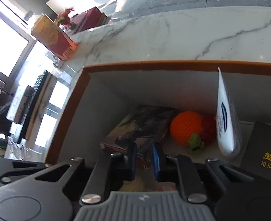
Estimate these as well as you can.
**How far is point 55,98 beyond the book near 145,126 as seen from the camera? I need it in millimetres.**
Estimated 216mm.

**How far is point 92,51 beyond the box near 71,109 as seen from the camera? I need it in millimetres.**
Estimated 231mm.

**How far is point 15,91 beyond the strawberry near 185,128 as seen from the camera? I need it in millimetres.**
Estimated 1675mm.

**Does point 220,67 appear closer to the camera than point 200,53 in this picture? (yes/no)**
Yes.

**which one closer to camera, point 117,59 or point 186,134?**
Should be point 186,134.

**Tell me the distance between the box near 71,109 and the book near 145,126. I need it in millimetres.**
Approximately 86mm.

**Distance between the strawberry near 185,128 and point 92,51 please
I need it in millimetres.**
Estimated: 327mm.

